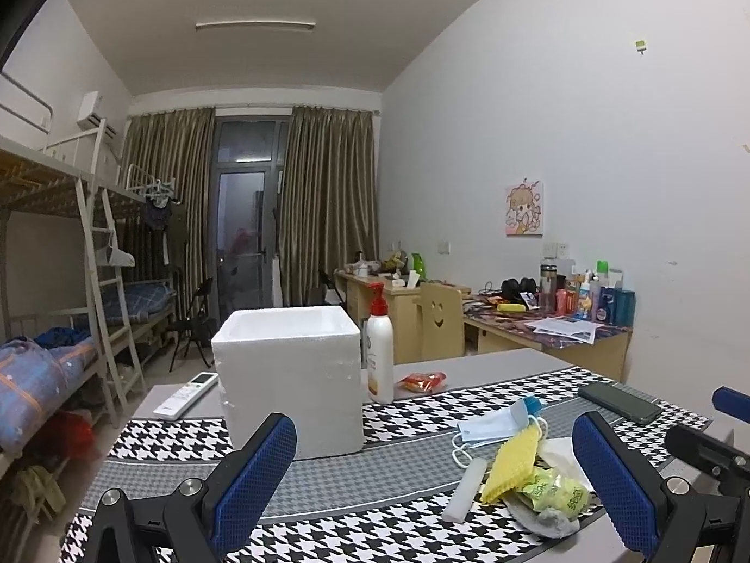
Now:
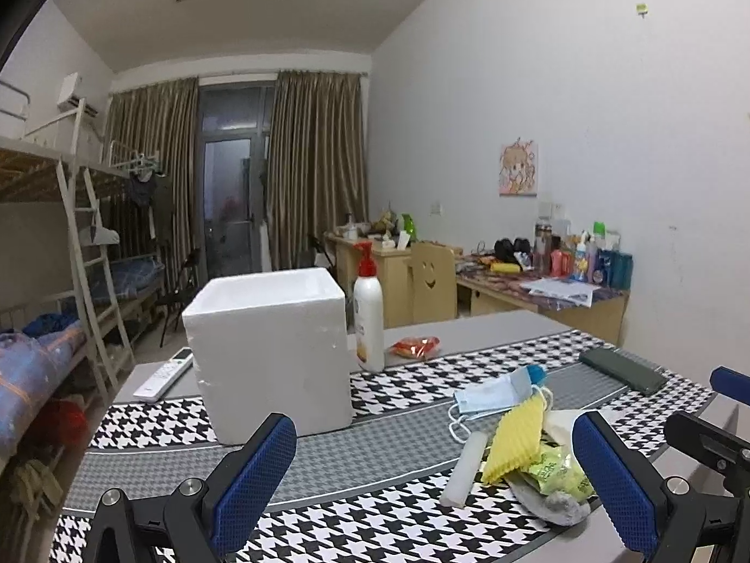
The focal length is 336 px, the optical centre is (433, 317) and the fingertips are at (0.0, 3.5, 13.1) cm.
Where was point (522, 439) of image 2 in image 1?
[518, 463]
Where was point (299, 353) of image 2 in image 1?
[316, 382]
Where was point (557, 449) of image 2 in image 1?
[549, 470]
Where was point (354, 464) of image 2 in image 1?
[364, 484]
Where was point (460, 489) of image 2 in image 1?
[461, 507]
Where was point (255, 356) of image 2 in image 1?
[277, 382]
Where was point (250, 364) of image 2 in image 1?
[271, 390]
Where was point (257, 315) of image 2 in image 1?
[278, 346]
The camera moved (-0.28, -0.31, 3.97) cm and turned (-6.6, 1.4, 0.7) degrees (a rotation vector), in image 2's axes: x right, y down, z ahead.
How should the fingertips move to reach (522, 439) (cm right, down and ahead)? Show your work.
Match in image 1: (518, 463)
Lens distortion: too large to triangulate
Depth ~ 29.8 cm
Right of the camera ~ 8.5 cm
Down from the camera ~ 11.6 cm
From the fingertips = (right, down, depth) - fingertips = (8.5, 11.6, 29.8) - (0.0, 3.5, 13.1) = (8.5, 8.1, 16.7) cm
Is that point where the fingertips would close? no
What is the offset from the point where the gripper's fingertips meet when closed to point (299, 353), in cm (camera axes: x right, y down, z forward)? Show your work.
Match in image 1: (316, 382)
Lens distortion: too large to triangulate
Depth ~ 31.7 cm
Right of the camera ~ -13.5 cm
Down from the camera ~ 3.6 cm
From the fingertips = (right, down, depth) - fingertips = (-13.5, 3.6, 31.7) - (0.0, 3.5, 13.1) = (-13.5, 0.1, 18.6) cm
Is that point where the fingertips would close? no
